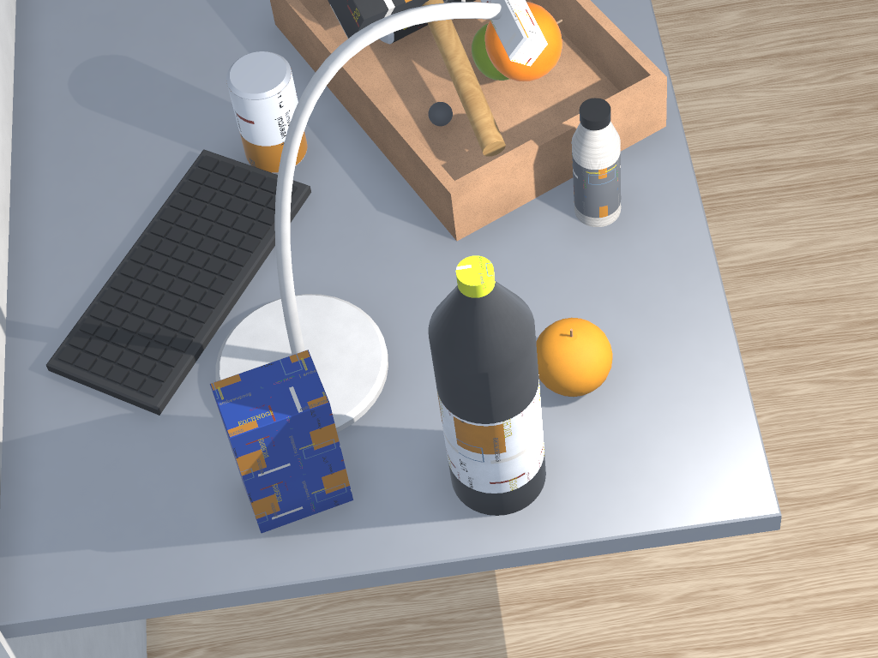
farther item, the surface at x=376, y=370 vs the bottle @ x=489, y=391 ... surface at x=376, y=370
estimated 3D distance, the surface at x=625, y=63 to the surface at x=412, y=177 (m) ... 0.25
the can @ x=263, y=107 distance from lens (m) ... 1.87
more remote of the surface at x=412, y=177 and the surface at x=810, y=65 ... surface at x=810, y=65
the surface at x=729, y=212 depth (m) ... 2.71
